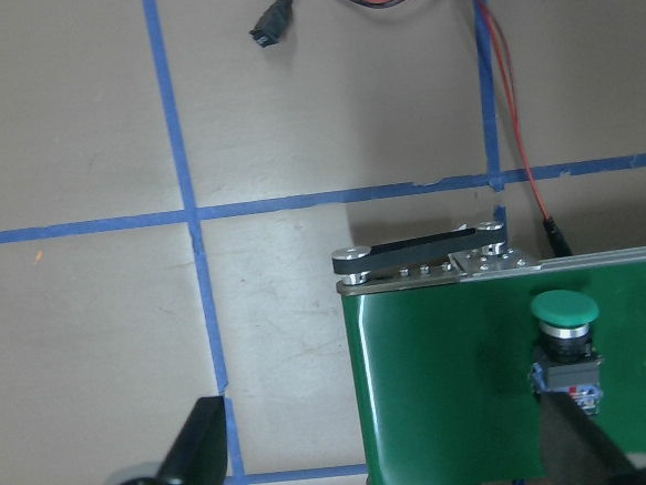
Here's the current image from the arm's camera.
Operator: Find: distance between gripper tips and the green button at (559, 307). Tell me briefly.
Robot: The green button at (559, 307) is located 203 mm from the end effector's fingertips.
